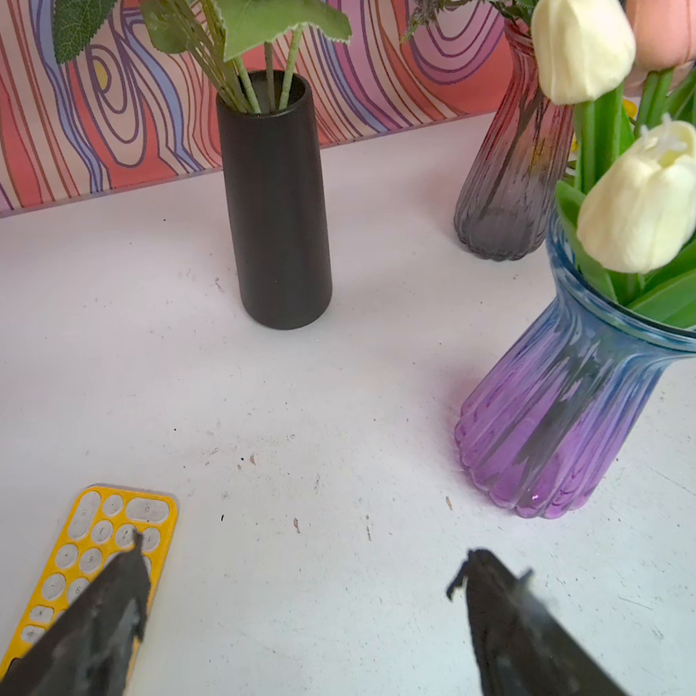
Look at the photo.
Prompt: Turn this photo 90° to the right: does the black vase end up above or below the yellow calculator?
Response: Below

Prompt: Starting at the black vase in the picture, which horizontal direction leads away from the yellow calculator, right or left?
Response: Right

